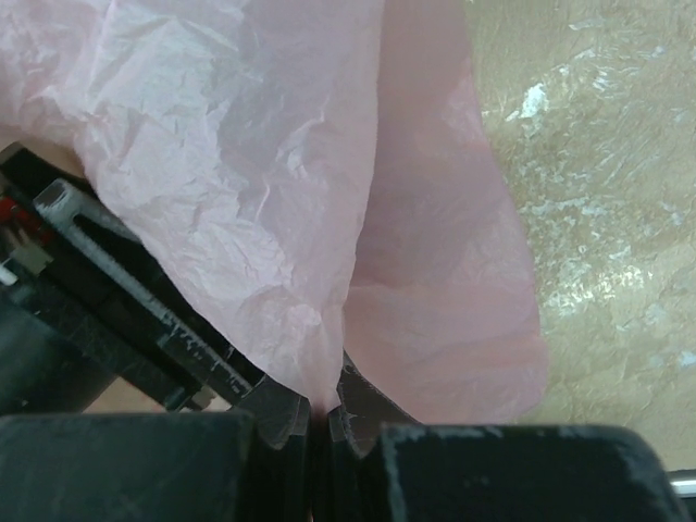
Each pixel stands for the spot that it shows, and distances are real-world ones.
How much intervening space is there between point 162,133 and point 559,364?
22.9cm

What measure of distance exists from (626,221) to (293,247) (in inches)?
7.51

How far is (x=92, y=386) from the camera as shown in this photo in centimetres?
16.2

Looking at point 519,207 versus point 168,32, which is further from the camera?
point 519,207

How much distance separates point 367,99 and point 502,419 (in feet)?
0.65

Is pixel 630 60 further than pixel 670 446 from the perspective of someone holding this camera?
No

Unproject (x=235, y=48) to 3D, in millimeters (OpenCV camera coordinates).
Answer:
(-29, -55, 121)

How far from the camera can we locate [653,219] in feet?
0.76

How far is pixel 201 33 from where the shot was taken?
4.73 inches

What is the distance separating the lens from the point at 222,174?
11.6cm

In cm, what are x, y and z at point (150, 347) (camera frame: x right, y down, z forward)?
(-6.9, 3.0, 16.1)

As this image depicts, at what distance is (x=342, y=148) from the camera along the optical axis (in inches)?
4.96

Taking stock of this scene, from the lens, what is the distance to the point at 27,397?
0.15m

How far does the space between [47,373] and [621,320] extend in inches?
10.09

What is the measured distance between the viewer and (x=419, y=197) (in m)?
0.25

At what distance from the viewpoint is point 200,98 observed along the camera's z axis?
118 mm

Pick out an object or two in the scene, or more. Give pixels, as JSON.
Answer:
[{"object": "film", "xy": [237, 141]}]

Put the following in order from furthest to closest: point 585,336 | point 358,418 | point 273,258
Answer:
point 585,336 → point 273,258 → point 358,418
